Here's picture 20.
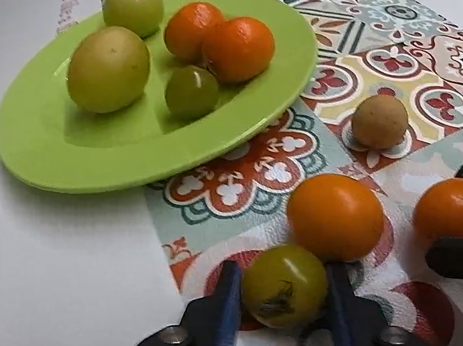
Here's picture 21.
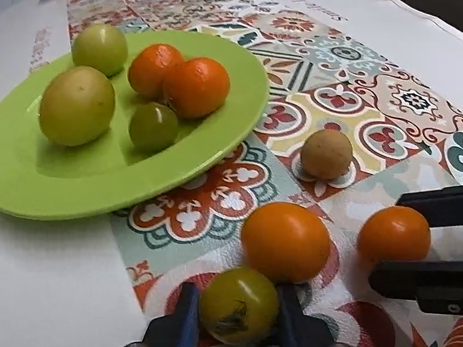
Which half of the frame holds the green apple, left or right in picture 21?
Left.
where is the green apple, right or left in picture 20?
Left.
